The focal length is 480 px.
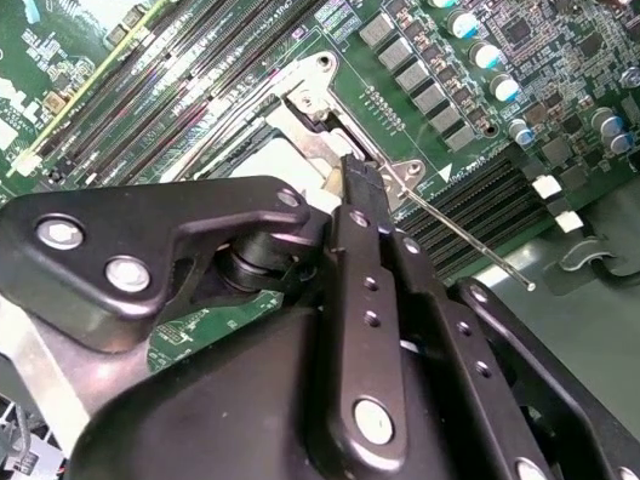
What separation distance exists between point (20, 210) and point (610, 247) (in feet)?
0.66

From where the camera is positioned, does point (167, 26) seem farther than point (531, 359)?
Yes

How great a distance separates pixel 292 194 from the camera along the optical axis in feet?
0.39

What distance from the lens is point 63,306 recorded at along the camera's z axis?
0.07 metres

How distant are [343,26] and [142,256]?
0.400 ft

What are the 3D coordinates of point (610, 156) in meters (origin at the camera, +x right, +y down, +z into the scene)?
(0.116, -0.033, 0.191)

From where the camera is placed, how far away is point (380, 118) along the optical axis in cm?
18.2

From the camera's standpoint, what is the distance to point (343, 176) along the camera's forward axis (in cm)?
15.1

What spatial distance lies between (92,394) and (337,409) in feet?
0.11

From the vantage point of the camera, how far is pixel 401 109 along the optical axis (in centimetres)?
18.0

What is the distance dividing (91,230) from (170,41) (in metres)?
0.11

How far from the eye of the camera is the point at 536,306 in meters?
0.20

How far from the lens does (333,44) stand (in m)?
0.17

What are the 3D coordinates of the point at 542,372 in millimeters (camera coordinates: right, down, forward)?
(47, 28, 103)

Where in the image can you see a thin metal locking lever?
(444, 224)

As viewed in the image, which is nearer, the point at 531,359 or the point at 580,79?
the point at 531,359

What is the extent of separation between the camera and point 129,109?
17.7 centimetres

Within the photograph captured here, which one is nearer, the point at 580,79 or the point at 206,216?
the point at 206,216
